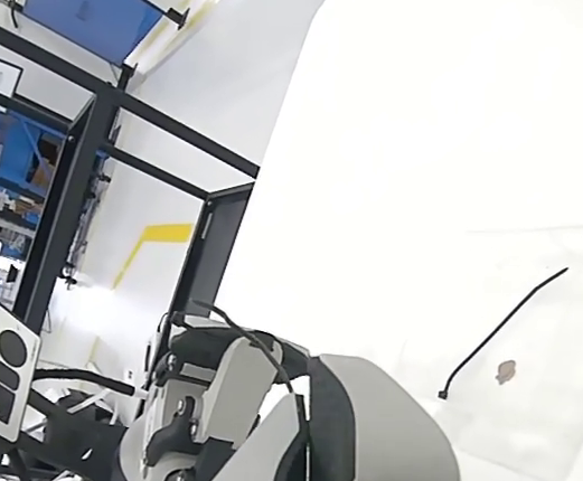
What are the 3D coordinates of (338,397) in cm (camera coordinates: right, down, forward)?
(0.7, 3.2, 10.3)

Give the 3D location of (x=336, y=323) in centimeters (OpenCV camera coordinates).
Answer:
(2.8, 7.4, 43.4)

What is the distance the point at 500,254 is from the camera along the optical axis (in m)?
0.326

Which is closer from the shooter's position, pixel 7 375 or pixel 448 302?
pixel 7 375

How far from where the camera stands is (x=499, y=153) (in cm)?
36.6

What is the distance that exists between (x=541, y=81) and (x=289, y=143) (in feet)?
1.067

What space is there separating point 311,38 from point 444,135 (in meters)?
0.337

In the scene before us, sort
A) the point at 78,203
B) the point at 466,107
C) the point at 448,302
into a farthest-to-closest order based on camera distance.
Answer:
the point at 78,203 > the point at 466,107 > the point at 448,302

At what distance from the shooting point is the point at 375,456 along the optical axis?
8.8cm

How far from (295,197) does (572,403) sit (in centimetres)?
37.8

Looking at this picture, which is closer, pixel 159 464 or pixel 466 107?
pixel 159 464

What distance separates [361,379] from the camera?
105mm

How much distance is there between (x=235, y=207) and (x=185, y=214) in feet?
5.612

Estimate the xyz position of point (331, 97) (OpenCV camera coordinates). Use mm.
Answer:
(33, -137, 602)

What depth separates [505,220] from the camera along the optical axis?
33.6 cm

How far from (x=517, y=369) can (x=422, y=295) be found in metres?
0.097

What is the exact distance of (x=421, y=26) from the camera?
0.516 metres

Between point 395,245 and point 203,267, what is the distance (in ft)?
3.382

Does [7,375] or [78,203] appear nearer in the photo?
[7,375]

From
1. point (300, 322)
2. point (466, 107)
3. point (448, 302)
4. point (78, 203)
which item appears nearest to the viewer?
point (448, 302)

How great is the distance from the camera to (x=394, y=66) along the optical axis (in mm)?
522

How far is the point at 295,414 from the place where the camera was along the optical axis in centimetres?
11.1

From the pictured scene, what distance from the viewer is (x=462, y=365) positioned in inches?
12.17
